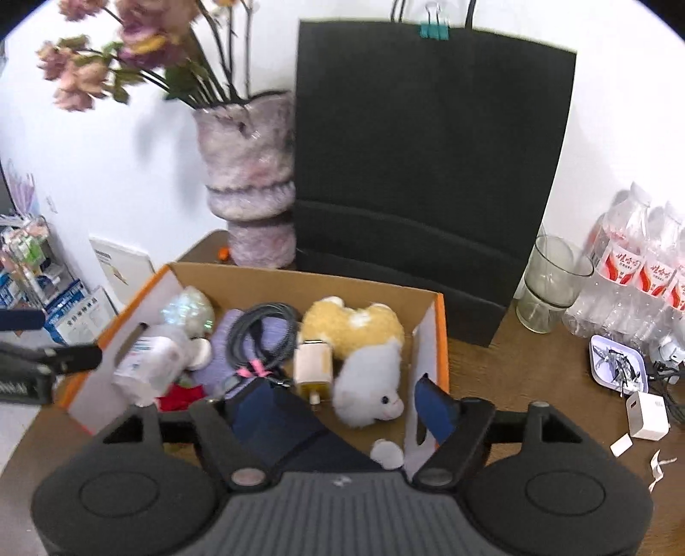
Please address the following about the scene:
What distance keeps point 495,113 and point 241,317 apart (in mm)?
321

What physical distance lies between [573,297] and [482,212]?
0.173 metres

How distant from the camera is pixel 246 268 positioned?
328 mm

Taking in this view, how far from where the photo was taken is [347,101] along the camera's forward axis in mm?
241

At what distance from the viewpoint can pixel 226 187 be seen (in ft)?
1.066

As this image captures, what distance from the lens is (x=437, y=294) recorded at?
0.295 m

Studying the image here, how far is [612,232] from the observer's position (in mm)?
260

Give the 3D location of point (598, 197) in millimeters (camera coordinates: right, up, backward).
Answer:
(302, 132, -271)

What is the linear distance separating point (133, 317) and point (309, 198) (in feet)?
0.753

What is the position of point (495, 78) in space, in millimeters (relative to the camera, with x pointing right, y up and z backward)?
(116, 177, -177)

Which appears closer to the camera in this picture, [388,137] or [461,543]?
[461,543]

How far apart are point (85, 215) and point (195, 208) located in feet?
2.042

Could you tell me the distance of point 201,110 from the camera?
26.9 cm

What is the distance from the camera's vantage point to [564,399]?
281mm

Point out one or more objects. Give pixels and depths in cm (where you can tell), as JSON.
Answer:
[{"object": "orange-edged cardboard box", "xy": [300, 278], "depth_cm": 32.2}, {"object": "black paper bag", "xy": [424, 163], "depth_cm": 25.2}, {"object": "dark blue cloth", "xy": [296, 428], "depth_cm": 23.6}, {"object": "clear plastic bottle", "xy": [148, 364]}, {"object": "white adapter", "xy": [647, 415]}, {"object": "yellow-and-white plush toy", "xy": [364, 347], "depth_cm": 27.8}]

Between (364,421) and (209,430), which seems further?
(364,421)

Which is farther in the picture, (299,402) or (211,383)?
(211,383)

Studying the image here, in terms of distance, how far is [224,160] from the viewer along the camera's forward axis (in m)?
0.304
